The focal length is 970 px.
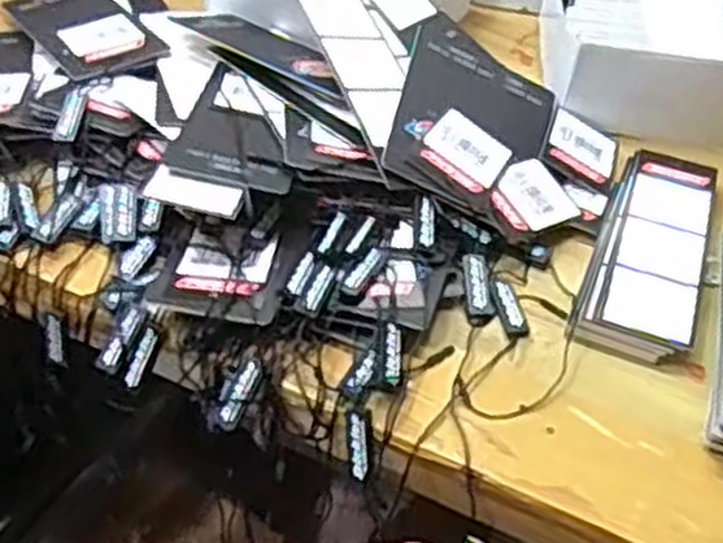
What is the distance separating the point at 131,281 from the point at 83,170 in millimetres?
60

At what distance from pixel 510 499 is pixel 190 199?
16.5cm

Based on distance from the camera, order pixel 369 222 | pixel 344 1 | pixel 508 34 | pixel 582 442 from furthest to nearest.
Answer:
pixel 508 34
pixel 344 1
pixel 369 222
pixel 582 442

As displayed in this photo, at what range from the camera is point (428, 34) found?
469 millimetres

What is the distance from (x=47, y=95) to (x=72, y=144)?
3.7 centimetres

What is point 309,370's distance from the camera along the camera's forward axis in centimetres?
36.7

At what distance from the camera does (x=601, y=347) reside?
381mm

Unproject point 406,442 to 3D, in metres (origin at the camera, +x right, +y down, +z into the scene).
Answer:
(0.017, 0.061, 0.351)

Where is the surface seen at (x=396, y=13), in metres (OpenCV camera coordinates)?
(0.017, -0.127, 0.470)

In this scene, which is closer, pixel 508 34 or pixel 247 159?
pixel 247 159

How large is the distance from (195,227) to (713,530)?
22.8 centimetres

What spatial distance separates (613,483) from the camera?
0.344 metres

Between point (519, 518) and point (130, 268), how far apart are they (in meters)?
0.181

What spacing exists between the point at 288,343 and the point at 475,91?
16.4 cm

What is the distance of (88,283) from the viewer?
0.400 meters

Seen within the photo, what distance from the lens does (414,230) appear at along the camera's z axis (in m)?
0.399

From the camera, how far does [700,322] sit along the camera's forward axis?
38.2 cm

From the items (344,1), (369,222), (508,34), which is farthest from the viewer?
(508,34)

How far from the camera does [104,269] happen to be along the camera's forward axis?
40.4 cm

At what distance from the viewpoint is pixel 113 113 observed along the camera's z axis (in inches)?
17.18

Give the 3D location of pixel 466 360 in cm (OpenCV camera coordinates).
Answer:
(4.1, 3.4, 37.8)

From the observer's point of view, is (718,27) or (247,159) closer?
(247,159)

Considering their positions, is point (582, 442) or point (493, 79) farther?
point (493, 79)
